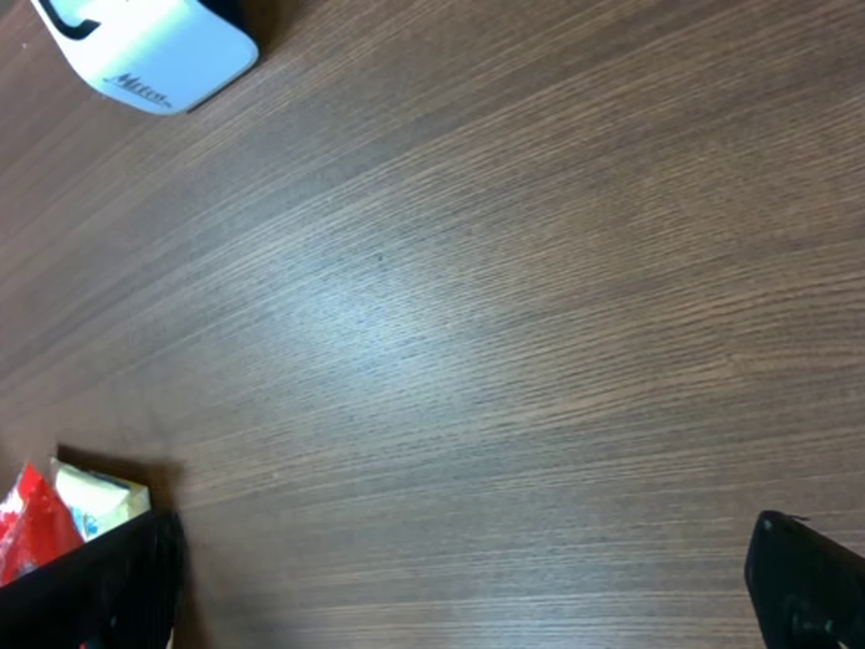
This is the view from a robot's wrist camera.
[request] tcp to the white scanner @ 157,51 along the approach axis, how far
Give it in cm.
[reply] Around 25.5 cm forward.
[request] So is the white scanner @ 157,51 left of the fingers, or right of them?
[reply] Left, judging by the image.
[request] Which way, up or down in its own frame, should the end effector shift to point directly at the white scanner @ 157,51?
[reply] Move the gripper up.
